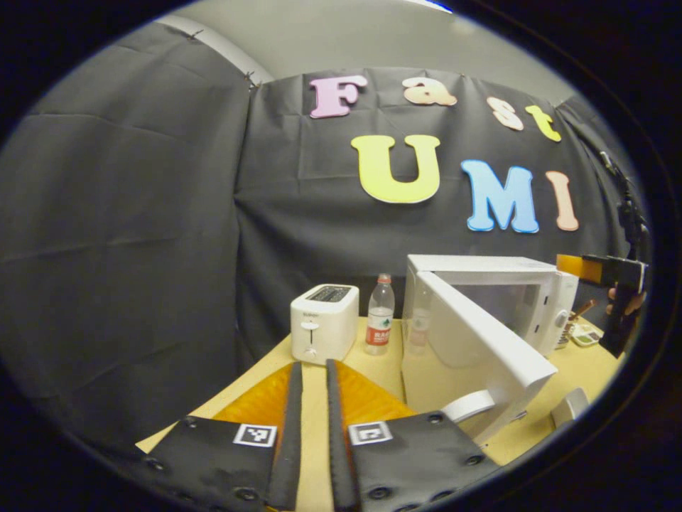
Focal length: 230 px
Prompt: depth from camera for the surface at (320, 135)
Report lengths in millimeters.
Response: 852 millimeters

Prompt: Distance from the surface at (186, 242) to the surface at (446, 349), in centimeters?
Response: 78.1 centimeters

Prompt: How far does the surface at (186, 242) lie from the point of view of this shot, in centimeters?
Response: 63.4 centimeters

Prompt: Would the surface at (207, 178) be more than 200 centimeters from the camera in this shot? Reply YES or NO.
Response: NO

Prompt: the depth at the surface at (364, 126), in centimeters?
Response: 82.6 centimeters

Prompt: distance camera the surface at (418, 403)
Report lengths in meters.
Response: 0.258 meters

